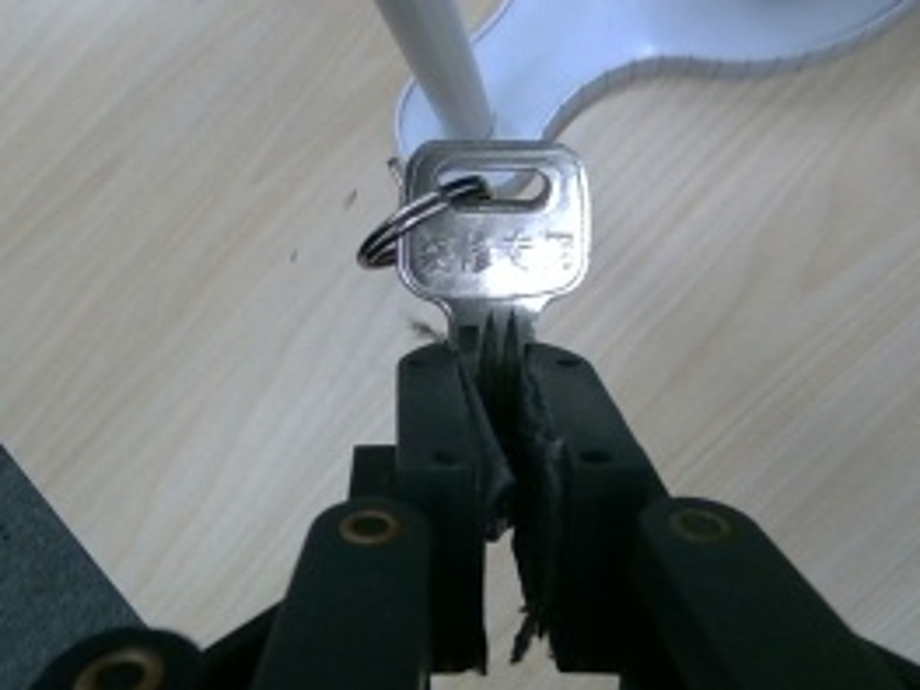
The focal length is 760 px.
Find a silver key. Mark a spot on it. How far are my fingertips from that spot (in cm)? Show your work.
Where the fingertips would meet: pixel (491, 401), depth ≈ 11.4 cm
Silver key: pixel (491, 257), depth ≈ 12.0 cm
Ahead = object depth − fingertip depth = 12.0 − 11.4 = 0.6 cm
Right of the fingertips ≈ 0.1 cm
Down from the fingertips ≈ -2.2 cm
Straight-line distance = √(ahead² + right² + down²) = √(0.6² + 0.1² + (-2.2)²) = 2.3 cm
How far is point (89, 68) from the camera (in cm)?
34.8
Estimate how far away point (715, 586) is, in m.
0.063
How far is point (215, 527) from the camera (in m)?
0.325
